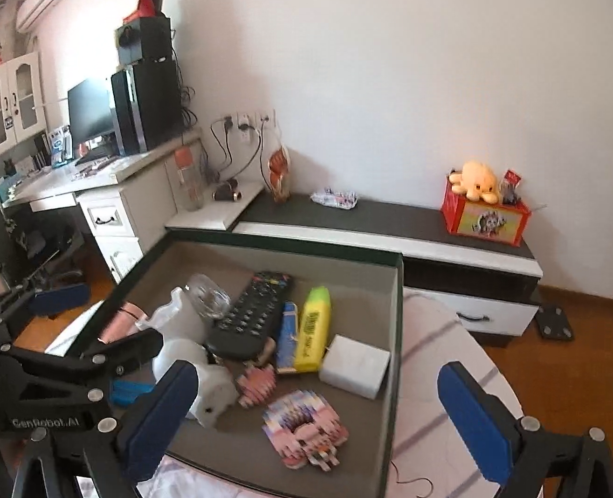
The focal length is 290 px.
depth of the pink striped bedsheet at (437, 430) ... 18 cm.
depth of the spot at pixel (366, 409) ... 20 cm.
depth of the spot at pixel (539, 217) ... 103 cm.
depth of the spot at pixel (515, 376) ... 87 cm.
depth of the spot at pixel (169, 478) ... 15 cm.
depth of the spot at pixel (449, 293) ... 92 cm.
